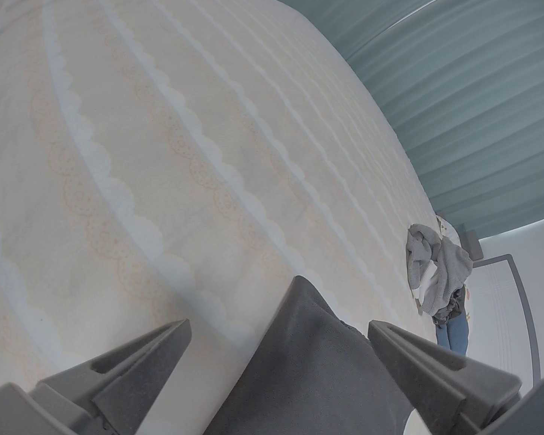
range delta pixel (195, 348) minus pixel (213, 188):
-0.04 meters.
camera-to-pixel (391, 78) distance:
1.02 meters.
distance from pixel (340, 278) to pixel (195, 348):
0.15 meters.
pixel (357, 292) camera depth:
0.20 meters.
